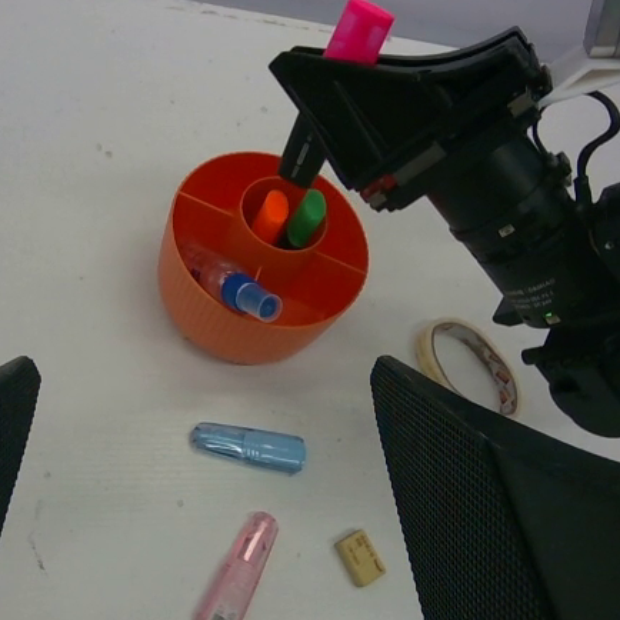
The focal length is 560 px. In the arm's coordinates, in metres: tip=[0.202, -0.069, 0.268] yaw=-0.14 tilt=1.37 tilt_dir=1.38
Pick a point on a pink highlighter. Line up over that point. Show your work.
Pink highlighter: at (222, 613)
Where the gripper would land: (122, 532)
Offset right in the image ≈ 0.066 m
Offset up in the image ≈ -0.048 m
Image right, in the arm's axes = (cos(yaw), sin(yaw)) = (cos(-0.14), sin(-0.14)) = (0.990, -0.140)
Image up, in the arm's axes = (-sin(yaw), cos(yaw)) = (0.140, 0.990)
Move = offset right × image right + offset up × image up = 0.066 × (0.990, -0.140) + (-0.048) × (0.140, 0.990) = (0.059, -0.057) m
Goal = tip + move = (0.202, -0.069) + (0.059, -0.057) = (0.261, -0.126) m
Length of the move = √(0.059² + (-0.057)²) = 0.082 m
Lined up already (within 0.02 m)? 0.082 ≥ 0.02, so no
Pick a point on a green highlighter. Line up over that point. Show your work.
Green highlighter: at (303, 222)
Where the gripper would land: (122, 532)
Offset right in the image ≈ 0.094 m
Offset up in the image ≈ 0.178 m
Image right, in the arm's axes = (cos(yaw), sin(yaw)) = (cos(-0.14), sin(-0.14)) = (0.990, -0.140)
Image up, in the arm's axes = (-sin(yaw), cos(yaw)) = (0.140, 0.990)
Move = offset right × image right + offset up × image up = 0.094 × (0.990, -0.140) + 0.178 × (0.140, 0.990) = (0.118, 0.163) m
Goal = tip + move = (0.202, -0.069) + (0.118, 0.163) = (0.320, 0.094) m
Length of the move = √(0.118² + 0.163²) = 0.201 m
Lined up already (within 0.02 m)? 0.201 ≥ 0.02, so no
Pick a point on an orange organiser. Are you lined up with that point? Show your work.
Orange organiser: at (320, 279)
Where the gripper would land: (122, 532)
Offset right in the image ≈ 0.127 m
Offset up in the image ≈ 0.170 m
Image right, in the arm's axes = (cos(yaw), sin(yaw)) = (cos(-0.14), sin(-0.14)) = (0.990, -0.140)
Image up, in the arm's axes = (-sin(yaw), cos(yaw)) = (0.140, 0.990)
Move = offset right × image right + offset up × image up = 0.127 × (0.990, -0.140) + 0.170 × (0.140, 0.990) = (0.150, 0.151) m
Goal = tip + move = (0.202, -0.069) + (0.150, 0.151) = (0.352, 0.082) m
Length of the move = √(0.150² + 0.151²) = 0.213 m
Lined up (within 0.02 m)? 0.213 ≥ 0.02, so no
